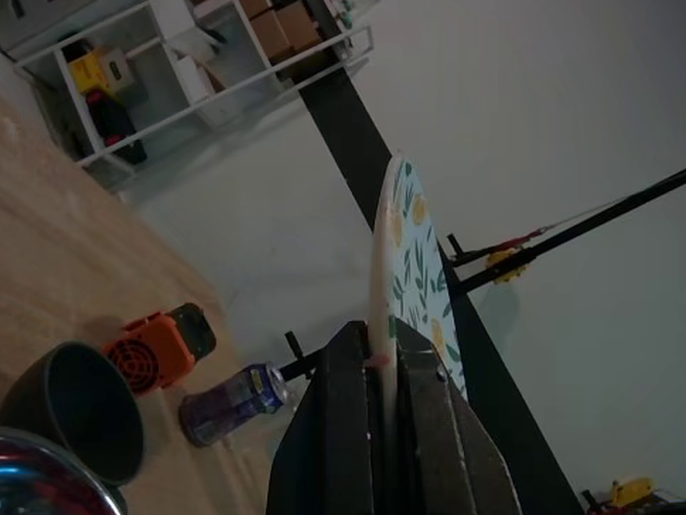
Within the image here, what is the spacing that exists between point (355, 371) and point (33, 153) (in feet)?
1.954

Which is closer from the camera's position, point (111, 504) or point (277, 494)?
point (277, 494)

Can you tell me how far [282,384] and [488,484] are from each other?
0.563 metres

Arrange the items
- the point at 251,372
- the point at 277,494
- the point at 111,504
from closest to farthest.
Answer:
the point at 277,494, the point at 111,504, the point at 251,372

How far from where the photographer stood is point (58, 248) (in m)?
0.525

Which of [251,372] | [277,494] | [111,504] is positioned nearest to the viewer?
[277,494]

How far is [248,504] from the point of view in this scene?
0.645 meters

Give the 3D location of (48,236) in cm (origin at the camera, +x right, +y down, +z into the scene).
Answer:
(-27.5, -1.9, 51.9)

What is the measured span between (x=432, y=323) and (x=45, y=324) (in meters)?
0.392

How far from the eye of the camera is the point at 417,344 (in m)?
0.090

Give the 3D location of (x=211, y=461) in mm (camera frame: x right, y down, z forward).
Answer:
(-143, 223, 606)

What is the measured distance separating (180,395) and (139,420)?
23.0 cm

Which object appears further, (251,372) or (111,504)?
(251,372)

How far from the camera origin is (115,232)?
2.203 ft

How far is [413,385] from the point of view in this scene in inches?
3.14

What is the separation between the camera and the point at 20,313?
42.3cm

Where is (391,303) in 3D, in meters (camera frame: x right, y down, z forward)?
(0.008, 0.008, 0.096)

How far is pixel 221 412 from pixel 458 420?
0.547m

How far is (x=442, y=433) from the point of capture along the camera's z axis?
72 millimetres

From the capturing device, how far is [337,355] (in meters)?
0.087

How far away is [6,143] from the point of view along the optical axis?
1.727ft

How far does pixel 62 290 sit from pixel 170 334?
10.8 cm
